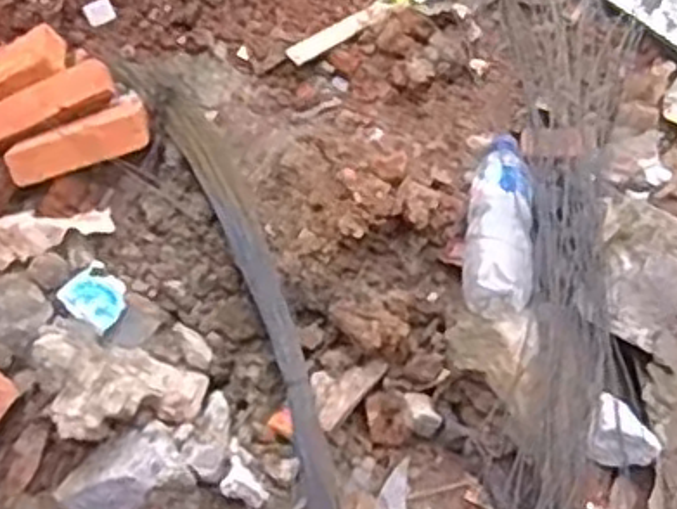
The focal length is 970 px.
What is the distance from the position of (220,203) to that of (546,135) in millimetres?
384

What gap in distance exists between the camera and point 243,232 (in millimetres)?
1082

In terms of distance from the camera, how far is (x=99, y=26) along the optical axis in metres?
1.27

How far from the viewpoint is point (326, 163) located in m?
1.08

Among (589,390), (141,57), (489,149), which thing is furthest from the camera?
(141,57)

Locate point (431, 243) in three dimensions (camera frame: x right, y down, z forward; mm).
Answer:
(103, -14, 1067)

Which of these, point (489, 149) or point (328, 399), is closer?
point (328, 399)

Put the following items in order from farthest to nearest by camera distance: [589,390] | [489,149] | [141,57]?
[141,57]
[489,149]
[589,390]

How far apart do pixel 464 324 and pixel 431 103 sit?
0.968 feet

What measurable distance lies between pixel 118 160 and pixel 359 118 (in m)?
0.29

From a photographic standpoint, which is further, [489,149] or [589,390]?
[489,149]

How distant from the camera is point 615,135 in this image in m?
1.11

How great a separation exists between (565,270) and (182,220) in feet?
1.42

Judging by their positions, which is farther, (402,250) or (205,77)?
(205,77)

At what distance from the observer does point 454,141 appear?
1.15 meters

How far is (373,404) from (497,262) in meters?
0.20

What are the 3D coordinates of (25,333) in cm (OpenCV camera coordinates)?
(-34.5, 8.4, 110.4)

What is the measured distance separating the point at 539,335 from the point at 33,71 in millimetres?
664

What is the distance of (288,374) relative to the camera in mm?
981

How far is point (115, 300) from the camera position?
109.7cm

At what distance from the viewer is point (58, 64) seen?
3.822ft

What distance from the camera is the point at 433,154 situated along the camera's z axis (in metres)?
1.12

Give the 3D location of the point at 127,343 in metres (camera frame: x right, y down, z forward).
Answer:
(-0.228, 0.094, 1.080)
